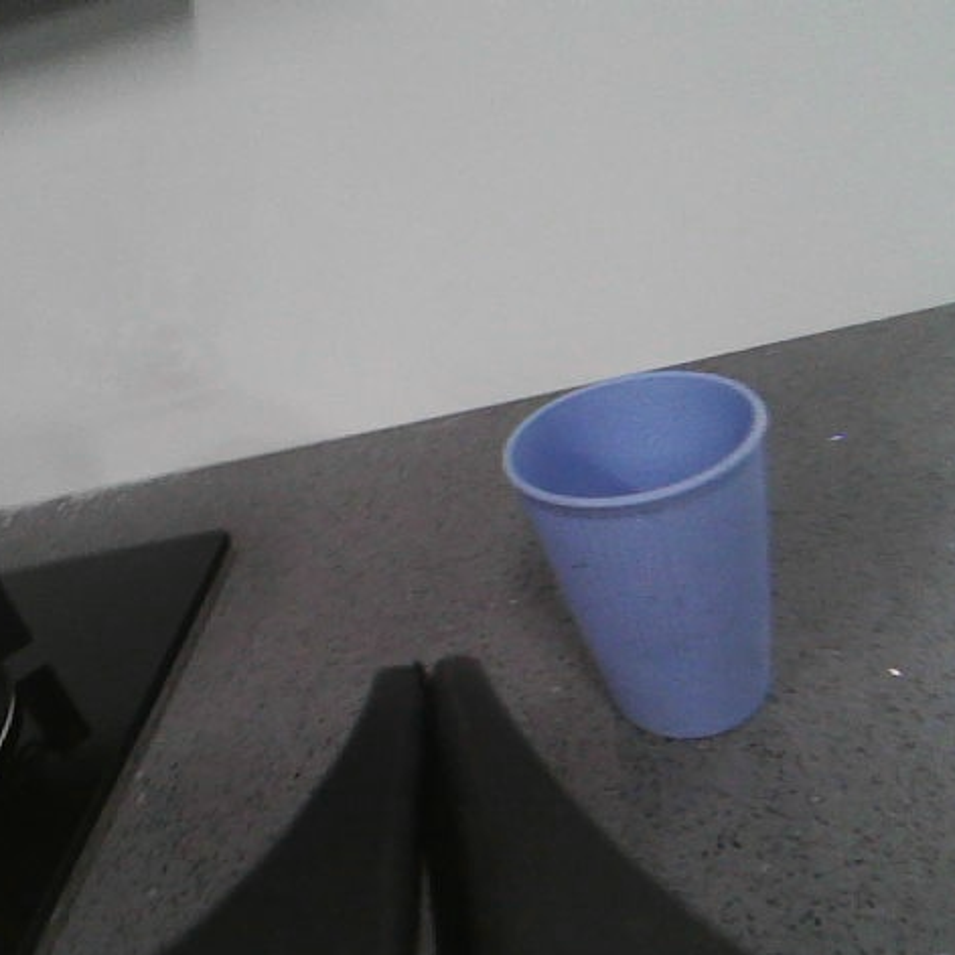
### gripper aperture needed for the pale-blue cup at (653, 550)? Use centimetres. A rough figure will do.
It's about 7 cm across.

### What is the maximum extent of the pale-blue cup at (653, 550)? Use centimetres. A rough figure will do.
Best guess, 12 cm.

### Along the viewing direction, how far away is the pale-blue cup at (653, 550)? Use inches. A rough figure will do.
It's roughly 11 in from the lens.

